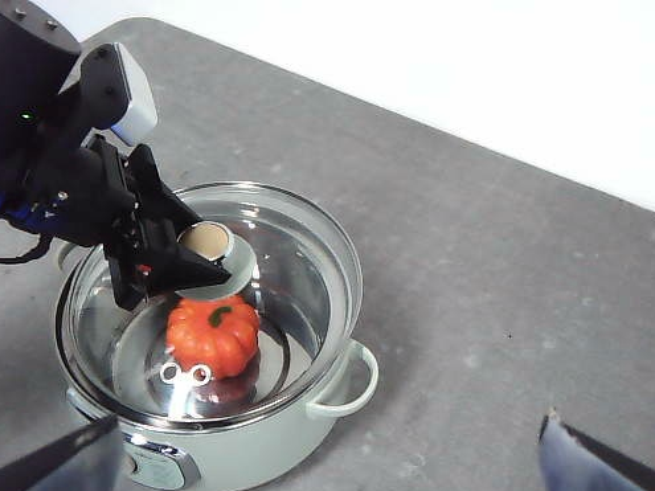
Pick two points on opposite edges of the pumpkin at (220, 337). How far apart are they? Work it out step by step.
True size: about 7.8 cm
Opposite edges: (166, 337), (257, 337)
Size in pixels = 257 - 166 = 91 px
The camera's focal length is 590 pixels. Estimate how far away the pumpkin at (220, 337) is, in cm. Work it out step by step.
Depth = focal length * true size / size in pixels = 590 * 7.8 / 91 = 50.6 cm
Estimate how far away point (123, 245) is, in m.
0.401
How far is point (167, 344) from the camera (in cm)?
52.2
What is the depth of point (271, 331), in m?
0.592
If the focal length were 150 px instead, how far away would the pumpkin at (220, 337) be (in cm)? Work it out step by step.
Depth = focal length * true size / size in pixels = 150 * 7.8 / 91 = 12.9 cm
